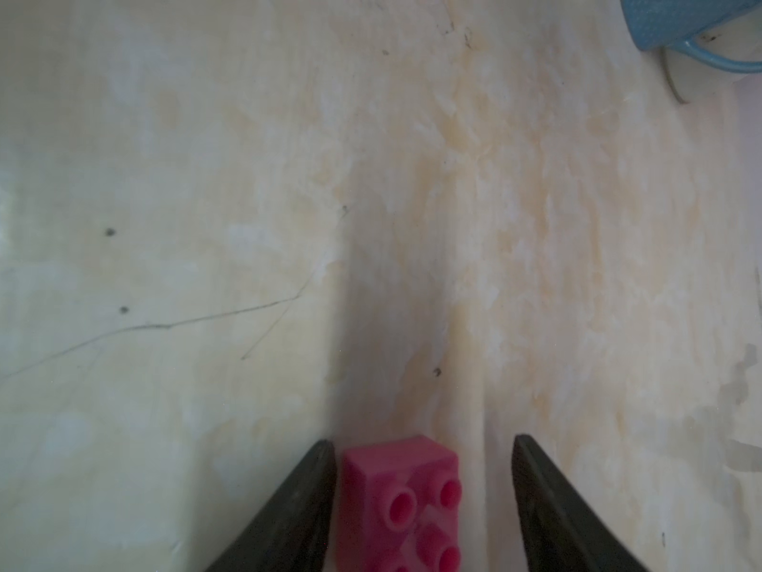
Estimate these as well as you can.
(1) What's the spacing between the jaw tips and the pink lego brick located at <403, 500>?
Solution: 12 mm
